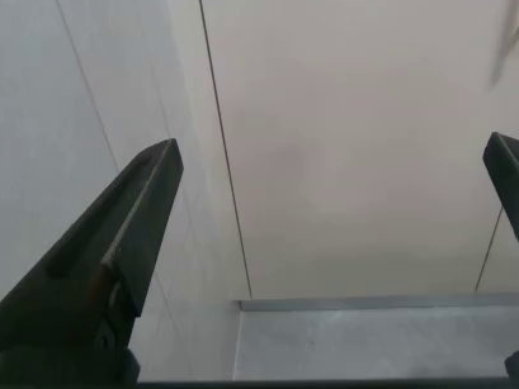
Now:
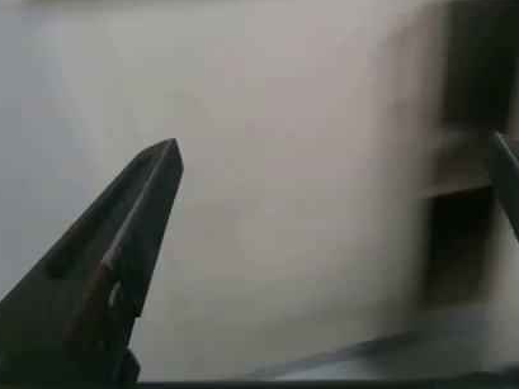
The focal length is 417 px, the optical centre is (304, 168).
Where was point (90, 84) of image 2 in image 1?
out of view
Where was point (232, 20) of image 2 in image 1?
out of view
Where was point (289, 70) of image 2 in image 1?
out of view
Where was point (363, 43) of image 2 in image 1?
out of view
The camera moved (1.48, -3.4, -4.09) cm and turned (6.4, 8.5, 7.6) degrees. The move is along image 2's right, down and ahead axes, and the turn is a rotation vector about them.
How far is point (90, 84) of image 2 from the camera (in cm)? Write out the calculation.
Same point in image 1: out of view, so can't triangulate
Depth ≈ 43.5 cm
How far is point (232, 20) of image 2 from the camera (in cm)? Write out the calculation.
Same point in image 1: out of view, so can't triangulate
Depth ≈ 43.5 cm
